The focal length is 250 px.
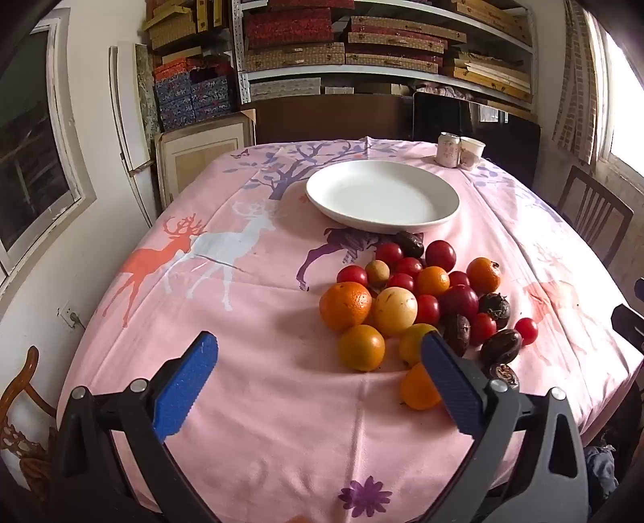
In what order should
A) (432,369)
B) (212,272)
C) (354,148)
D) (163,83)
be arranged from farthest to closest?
1. (163,83)
2. (354,148)
3. (212,272)
4. (432,369)

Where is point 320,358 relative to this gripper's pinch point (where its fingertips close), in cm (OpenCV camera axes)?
(0.2, 4.5, 7.0)

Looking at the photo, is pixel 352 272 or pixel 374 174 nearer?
pixel 352 272

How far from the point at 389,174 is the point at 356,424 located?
45.1 centimetres

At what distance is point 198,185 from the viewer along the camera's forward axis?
0.505 metres

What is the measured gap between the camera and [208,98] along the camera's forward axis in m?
1.135

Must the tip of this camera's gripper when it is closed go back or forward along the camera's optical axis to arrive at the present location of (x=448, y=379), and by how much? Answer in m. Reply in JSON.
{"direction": "back", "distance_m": 0.056}

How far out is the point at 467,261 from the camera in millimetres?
287

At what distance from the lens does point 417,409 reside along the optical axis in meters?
0.150

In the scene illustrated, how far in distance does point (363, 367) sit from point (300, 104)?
135.7cm

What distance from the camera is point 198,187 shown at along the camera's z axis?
496 millimetres

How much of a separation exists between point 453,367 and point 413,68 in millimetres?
1511

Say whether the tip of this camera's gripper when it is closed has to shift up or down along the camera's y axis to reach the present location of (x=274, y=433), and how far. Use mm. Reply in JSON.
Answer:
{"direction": "down", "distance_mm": 87}

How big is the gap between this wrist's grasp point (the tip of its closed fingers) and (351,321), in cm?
7.5

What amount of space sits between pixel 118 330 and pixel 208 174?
0.466 meters

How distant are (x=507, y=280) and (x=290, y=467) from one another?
0.315 m

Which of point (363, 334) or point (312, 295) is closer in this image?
point (363, 334)

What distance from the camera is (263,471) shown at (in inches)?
4.76

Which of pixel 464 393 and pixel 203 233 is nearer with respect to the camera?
pixel 464 393

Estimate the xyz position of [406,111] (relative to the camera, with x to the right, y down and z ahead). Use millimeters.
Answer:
(484, -849, 1116)

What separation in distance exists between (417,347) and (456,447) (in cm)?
9.0

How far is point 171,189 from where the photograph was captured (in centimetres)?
128.2

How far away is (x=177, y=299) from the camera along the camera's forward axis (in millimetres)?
249

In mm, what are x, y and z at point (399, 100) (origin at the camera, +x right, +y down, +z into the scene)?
(440, -897, 1086)

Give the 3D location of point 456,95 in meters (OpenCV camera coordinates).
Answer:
(0.842, -1.035, 1.077)

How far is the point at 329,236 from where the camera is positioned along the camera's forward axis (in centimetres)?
33.8

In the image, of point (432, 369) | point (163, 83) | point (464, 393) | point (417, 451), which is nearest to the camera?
point (464, 393)
